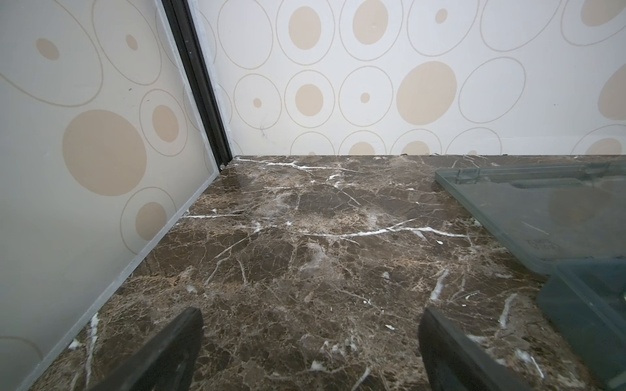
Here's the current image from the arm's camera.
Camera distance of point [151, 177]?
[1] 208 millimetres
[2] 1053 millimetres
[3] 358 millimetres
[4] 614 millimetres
[3]
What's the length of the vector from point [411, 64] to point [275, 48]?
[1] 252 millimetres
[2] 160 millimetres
[1]
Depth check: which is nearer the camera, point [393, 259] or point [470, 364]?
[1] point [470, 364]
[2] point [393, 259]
[1]
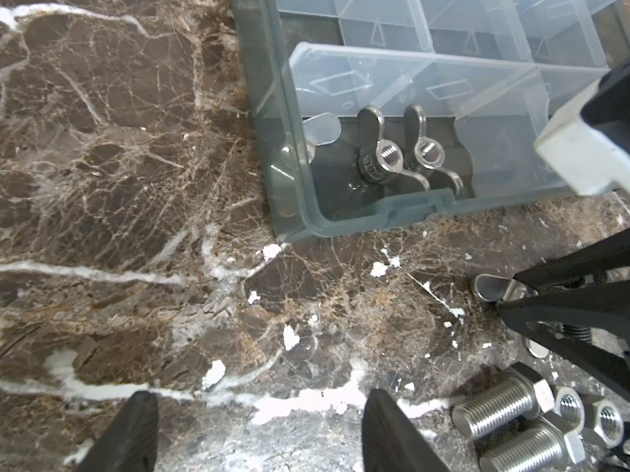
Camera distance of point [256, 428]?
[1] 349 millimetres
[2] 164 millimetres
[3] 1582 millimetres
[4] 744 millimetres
[2]
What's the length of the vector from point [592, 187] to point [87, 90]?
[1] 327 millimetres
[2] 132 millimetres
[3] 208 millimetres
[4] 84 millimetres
[3]
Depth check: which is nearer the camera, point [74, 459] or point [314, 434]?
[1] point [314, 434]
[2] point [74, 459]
[2]
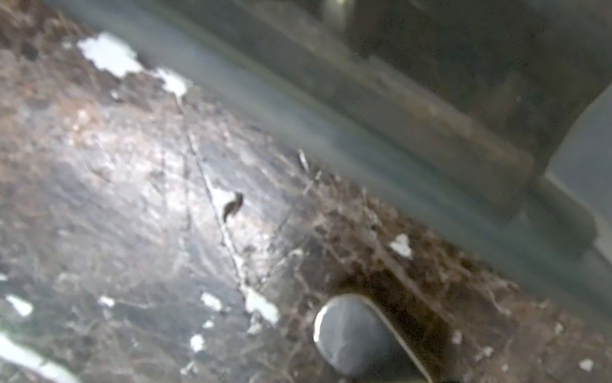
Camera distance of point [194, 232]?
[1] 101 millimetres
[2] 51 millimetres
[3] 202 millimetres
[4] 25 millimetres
[1]
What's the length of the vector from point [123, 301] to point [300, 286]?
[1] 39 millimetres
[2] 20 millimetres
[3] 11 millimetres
[1]
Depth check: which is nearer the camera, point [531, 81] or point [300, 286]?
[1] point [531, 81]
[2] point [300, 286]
[1]
